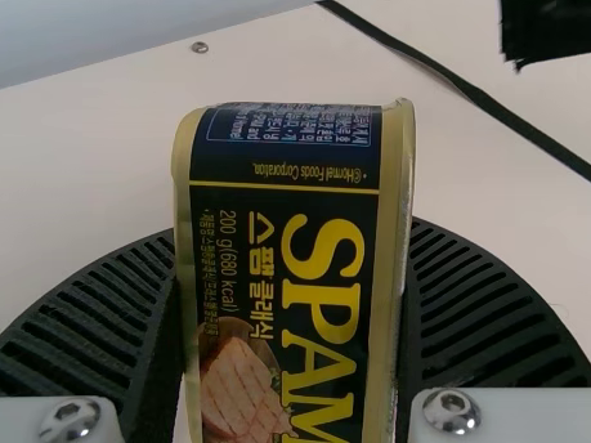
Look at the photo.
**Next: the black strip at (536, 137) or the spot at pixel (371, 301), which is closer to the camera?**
The spot at pixel (371, 301).

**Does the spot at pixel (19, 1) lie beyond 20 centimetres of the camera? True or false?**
True.

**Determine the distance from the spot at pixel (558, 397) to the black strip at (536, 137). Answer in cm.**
40.4 centimetres.

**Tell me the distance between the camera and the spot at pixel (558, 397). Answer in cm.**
6.7 centimetres.

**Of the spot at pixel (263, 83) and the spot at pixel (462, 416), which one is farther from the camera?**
The spot at pixel (263, 83).

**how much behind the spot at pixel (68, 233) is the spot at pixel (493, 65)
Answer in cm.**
20.0 centimetres.

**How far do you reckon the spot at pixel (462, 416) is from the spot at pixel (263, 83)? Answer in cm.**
37.4 centimetres.

